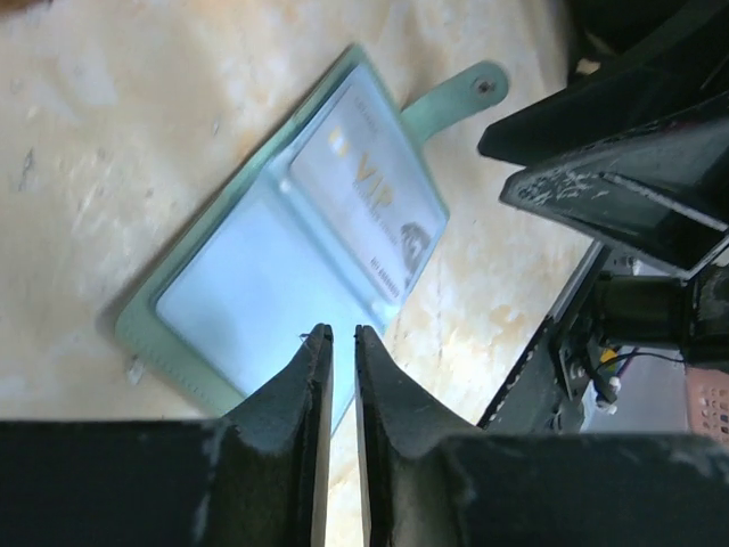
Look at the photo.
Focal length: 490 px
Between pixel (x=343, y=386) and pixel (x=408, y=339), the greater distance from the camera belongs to pixel (x=408, y=339).
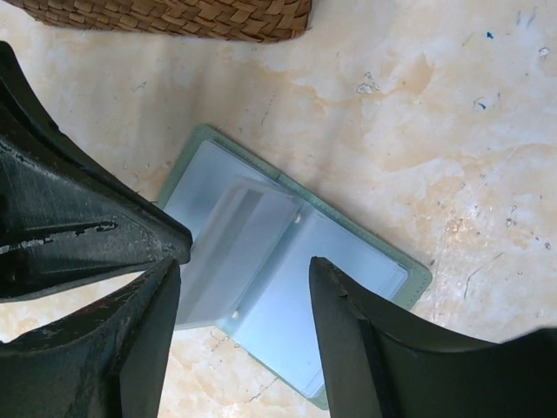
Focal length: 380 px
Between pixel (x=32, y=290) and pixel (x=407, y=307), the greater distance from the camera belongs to pixel (x=407, y=307).
